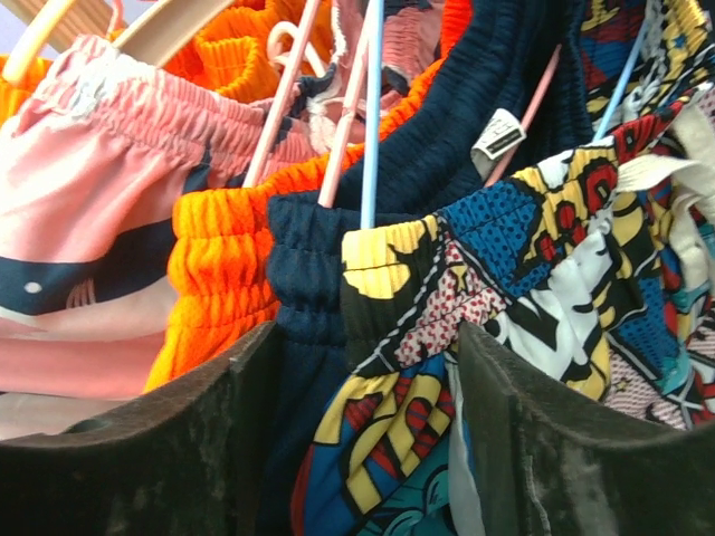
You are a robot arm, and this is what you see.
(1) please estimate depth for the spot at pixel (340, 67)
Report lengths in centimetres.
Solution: 23.4 centimetres.
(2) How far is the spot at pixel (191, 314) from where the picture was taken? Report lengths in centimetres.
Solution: 16.7 centimetres.
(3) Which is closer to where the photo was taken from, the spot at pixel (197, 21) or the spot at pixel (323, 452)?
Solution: The spot at pixel (323, 452).
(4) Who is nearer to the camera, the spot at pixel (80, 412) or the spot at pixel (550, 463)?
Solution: The spot at pixel (550, 463).
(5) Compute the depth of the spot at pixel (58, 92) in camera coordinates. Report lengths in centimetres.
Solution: 16.9 centimetres.
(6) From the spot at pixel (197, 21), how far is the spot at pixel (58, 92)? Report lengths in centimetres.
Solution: 5.9 centimetres.
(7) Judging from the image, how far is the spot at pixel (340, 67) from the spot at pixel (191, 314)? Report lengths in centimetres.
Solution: 13.9 centimetres.
